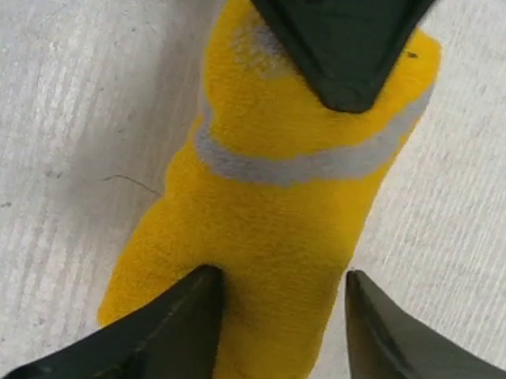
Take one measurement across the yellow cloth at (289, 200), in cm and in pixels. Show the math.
Real span ≈ 5.5 cm
Edge pixels: (176, 154), (361, 230)
Span in pixels = √((361 - 176)² + (230 - 154)²) = 200 px
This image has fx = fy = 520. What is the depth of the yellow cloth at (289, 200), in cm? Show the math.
Depth = focal length × real span / span in pixels = 520 × 5.5 / 200 = 14.3 cm
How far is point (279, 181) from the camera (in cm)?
13.2
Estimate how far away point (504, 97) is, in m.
0.192
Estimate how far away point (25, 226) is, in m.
0.160
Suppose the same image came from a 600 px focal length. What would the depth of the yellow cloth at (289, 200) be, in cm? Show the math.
Depth = focal length × real span / span in pixels = 600 × 5.5 / 200 = 16.5 cm
